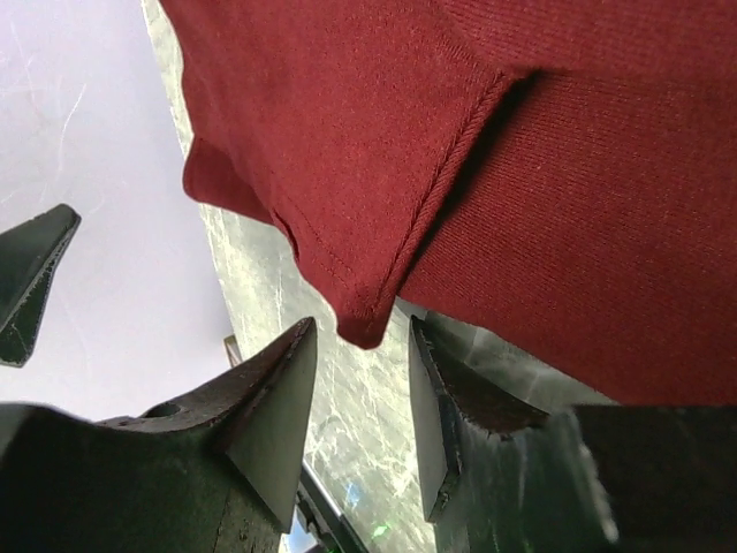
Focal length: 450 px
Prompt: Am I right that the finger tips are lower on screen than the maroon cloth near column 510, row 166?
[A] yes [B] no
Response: [A] yes

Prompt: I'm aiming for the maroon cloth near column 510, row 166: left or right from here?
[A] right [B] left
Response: [A] right

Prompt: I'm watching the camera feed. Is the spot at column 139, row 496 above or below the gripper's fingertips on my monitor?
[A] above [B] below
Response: [B] below

